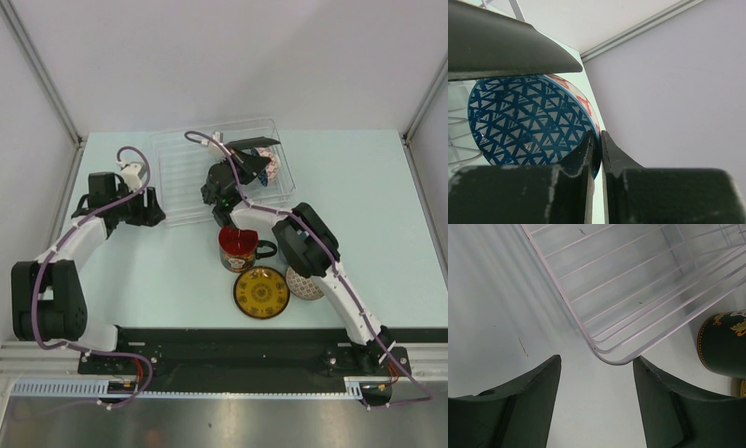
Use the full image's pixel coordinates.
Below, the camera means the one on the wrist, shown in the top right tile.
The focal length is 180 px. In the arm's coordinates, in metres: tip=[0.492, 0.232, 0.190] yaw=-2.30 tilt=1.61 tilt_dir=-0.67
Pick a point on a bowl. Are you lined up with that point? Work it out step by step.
Bowl: at (527, 117)
Going straight down, the gripper lands at: (539, 155)
Error right in the picture ≈ -0.027 m
Error up in the picture ≈ 0.030 m
Picture right, in the arm's axes = (cos(yaw), sin(yaw)) = (cos(-2.30), sin(-2.30)) = (-0.666, -0.746)
Picture up, in the arm's axes = (-sin(yaw), cos(yaw)) = (0.746, -0.666)
Move = error right × picture right + error up × picture up = -0.027 × (-0.666, -0.746) + 0.030 × (0.746, -0.666) = (0.040, 0.000) m
Target = tip + move = (0.492, 0.232) + (0.040, 0.000) = (0.532, 0.232) m
Distance to move = √(0.040² + 0.000²) = 0.040 m
Lined up (within 0.02 m)? 0.040 ≥ 0.02, so no
